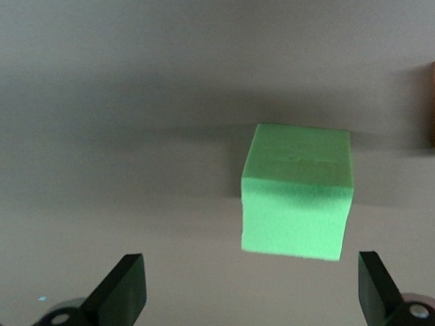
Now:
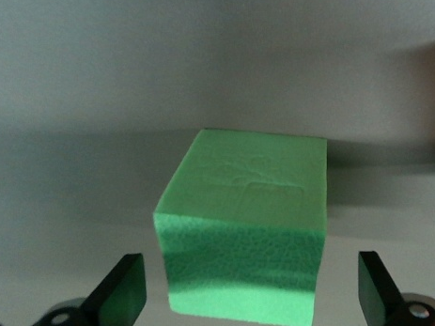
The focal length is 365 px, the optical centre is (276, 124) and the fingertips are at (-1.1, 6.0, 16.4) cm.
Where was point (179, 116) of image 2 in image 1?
[243, 115]
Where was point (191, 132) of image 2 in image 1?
[251, 126]
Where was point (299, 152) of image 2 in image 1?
[331, 140]
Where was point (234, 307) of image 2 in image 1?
[287, 244]
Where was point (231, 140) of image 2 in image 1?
[282, 131]
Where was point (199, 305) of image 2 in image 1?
[263, 243]
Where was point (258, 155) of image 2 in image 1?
[303, 141]
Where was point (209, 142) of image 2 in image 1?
[266, 132]
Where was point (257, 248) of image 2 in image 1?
[308, 200]
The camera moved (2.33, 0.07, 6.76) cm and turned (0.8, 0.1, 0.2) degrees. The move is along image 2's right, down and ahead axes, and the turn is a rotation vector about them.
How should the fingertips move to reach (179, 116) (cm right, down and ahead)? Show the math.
Same point in image 1: (243, 115)
Lens distortion: small
Corrected for the turn = (243, 115) rotated by (-0.8, -0.1, -0.2) degrees = (242, 120)
Shift in x = 242 - 179 = 63 px
Pixels from centre = 242 - 276 = -34 px
Depth = (focal length * move right - pixels from centre * move ahead) / shift = (365 * 2.33 - (-34) * 6.76) / 63 = (850.45 - (-229.84)) / 63 = 1080.29 / 63 = 17.1 cm
Right of the camera = (x - centre x) * depth / focal length = (179 - 276) * 17.1 / 365 = -4.5 cm
Down from the camera = (y - centre y) * depth / focal length = (116 - 124) * 17.1 / 365 = -0.4 cm
Offset = (right, down, depth) - fingertips = (-4.5, -0.4, 17.1) - (-1.1, 6.0, 16.4) = (-3.4, -6.4, 0.7) cm
Between the fingers? no
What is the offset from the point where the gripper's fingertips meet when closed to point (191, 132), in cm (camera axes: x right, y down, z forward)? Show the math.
Same point in image 1: (251, 126)
Lens distortion: small
Corrected for the turn = (251, 126) rotated by (-0.8, -0.1, -0.2) degrees = (250, 131)
Shift in x = 250 - 191 = 59 px
Pixels from centre = 250 - 276 = -26 px
Depth = (focal length * move right - pixels from centre * move ahead) / shift = (365 * 2.33 - (-26) * 6.76) / 59 = (850.45 - (-175.76)) / 59 = 1026.21 / 59 = 17.4 cm
Right of the camera = (x - centre x) * depth / focal length = (191 - 276) * 17.4 / 365 = -4.1 cm
Down from the camera = (y - centre y) * depth / focal length = (132 - 124) * 17.4 / 365 = 0.4 cm
Offset = (right, down, depth) - fingertips = (-4.1, 0.4, 17.4) - (-1.1, 6.0, 16.4) = (-3.0, -5.6, 1.0) cm
Between the fingers? no
